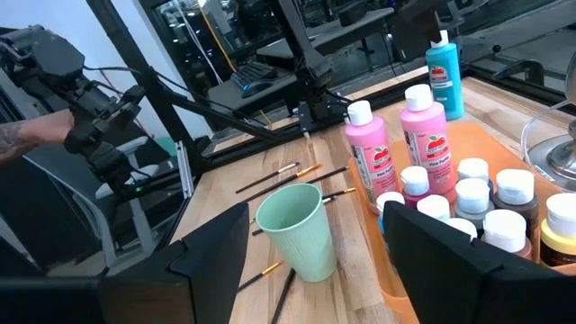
(1) Is the pink bottle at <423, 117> left or right of the fingertips from this viewpoint?
Solution: right
(2) Should the robot shift its gripper right or left to make more space between the gripper and the orange tray at <472, 144>?
Solution: left
(3) Would the fingertips stop short of being level with the pink bottle if the gripper moved 14 cm the way it points? (Y/N)
Solution: Y
